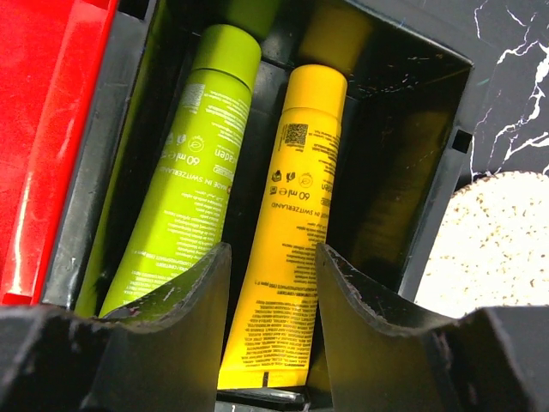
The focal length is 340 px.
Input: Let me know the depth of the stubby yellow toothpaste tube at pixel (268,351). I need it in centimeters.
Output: 14.8 centimeters
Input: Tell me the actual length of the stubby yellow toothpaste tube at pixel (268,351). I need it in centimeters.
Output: 14.7 centimeters
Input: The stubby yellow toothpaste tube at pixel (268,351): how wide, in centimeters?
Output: 3.1 centimeters
